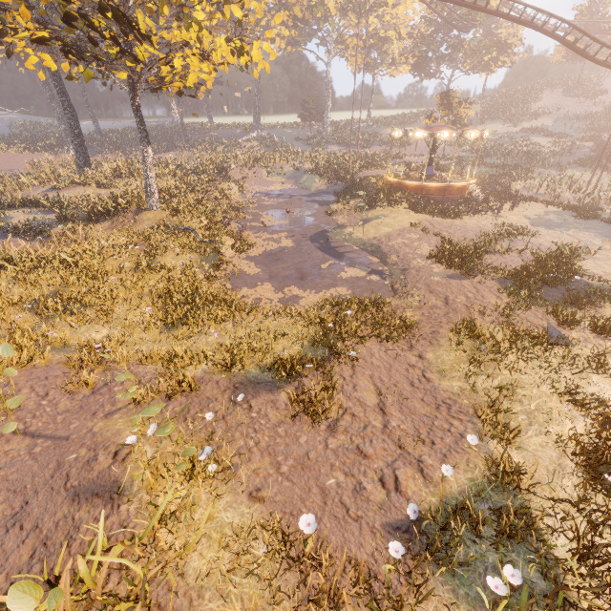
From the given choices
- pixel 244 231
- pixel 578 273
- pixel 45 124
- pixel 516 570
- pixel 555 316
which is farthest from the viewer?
pixel 45 124

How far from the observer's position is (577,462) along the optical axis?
222 inches

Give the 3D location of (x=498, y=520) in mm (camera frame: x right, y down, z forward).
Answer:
(2984, 3322, 4715)

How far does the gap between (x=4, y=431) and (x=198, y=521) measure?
168 inches

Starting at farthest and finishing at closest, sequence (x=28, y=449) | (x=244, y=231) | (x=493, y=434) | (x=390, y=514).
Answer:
(x=244, y=231) > (x=28, y=449) > (x=493, y=434) > (x=390, y=514)

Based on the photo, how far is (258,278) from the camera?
13891 millimetres

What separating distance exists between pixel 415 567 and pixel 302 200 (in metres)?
26.8

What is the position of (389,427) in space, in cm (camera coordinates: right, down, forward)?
(178, 259, 651)

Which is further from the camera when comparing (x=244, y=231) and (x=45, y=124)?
(x=45, y=124)

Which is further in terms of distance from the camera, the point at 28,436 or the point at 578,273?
the point at 578,273

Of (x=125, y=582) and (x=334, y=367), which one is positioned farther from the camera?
(x=334, y=367)

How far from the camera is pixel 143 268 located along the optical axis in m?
13.1

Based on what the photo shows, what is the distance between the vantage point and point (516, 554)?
432cm

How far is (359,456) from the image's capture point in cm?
591

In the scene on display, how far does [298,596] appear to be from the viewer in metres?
4.08

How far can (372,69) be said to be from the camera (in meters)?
55.5

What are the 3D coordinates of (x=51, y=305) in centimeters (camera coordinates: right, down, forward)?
(-906, 2, 1088)

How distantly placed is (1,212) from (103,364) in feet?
65.2

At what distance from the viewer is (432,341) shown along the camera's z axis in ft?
30.0

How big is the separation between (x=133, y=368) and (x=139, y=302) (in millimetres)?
3705

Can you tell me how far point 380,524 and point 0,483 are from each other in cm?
682

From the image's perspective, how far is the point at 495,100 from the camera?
59250mm

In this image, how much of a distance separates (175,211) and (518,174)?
35.9 m
